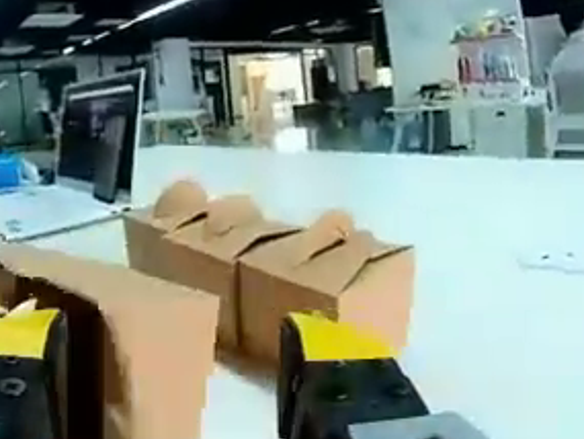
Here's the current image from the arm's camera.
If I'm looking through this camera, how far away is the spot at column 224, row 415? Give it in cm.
26.6 centimeters or so.
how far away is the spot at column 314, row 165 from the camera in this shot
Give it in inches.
Roughly 43.8 inches.
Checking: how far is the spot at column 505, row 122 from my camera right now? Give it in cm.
Looks like 280.1 centimeters.
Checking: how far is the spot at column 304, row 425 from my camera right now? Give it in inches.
That's 3.1 inches.
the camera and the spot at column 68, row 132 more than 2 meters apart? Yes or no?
No
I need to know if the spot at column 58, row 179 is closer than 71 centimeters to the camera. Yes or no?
No
